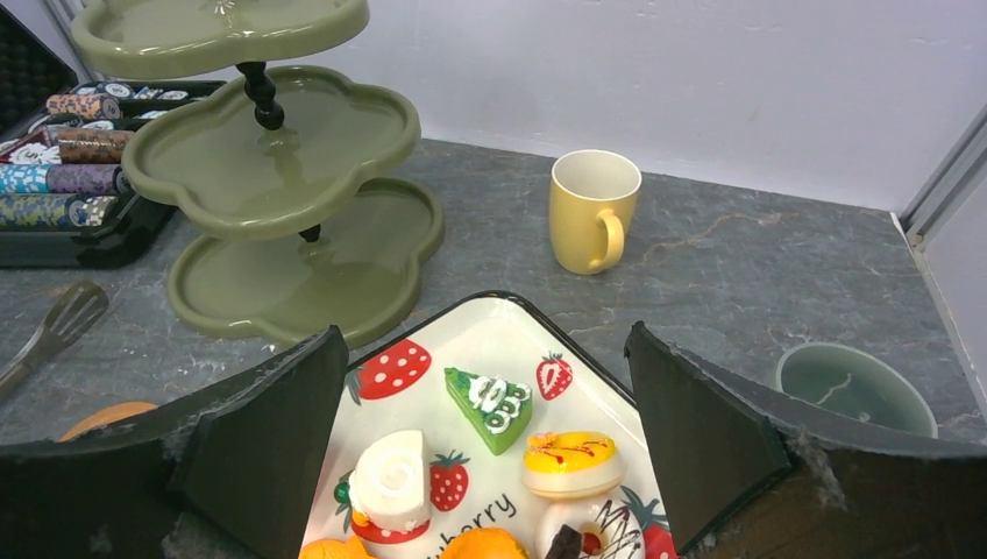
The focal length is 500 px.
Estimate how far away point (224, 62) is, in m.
0.301
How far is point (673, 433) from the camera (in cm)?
11.4
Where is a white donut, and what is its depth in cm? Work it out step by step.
Location: (597, 515)
Edges: (537, 526), (640, 526)
Span in the image = 640 - 537 = 103 px
Actual span ≈ 6.4 cm
Distance from the camera = focal length × actual span / span in the image = 500 × 6.4 / 103 = 31.1 cm
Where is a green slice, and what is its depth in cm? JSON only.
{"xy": [495, 402], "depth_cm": 36.4}
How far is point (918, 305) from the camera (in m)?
0.475
